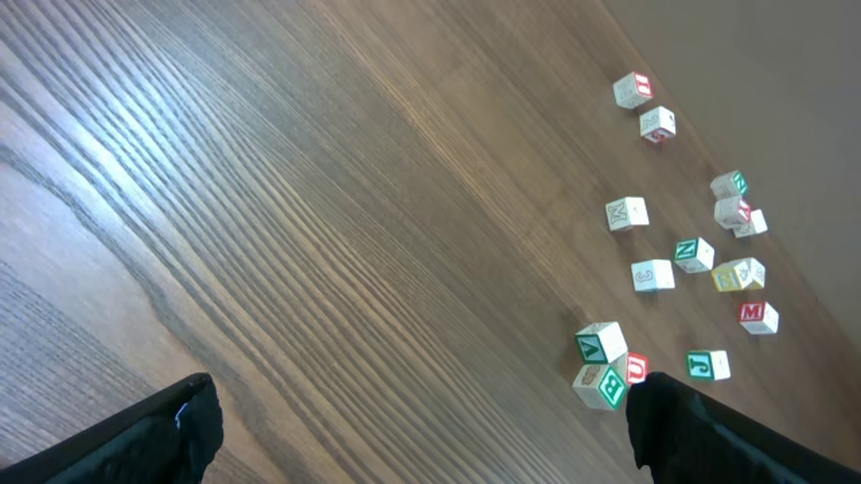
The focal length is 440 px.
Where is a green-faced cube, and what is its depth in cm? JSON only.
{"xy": [599, 340], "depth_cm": 39.3}
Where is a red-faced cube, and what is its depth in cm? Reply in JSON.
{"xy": [758, 315], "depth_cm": 54.2}
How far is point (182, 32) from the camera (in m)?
0.304
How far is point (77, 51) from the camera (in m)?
0.271
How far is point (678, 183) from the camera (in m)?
0.554
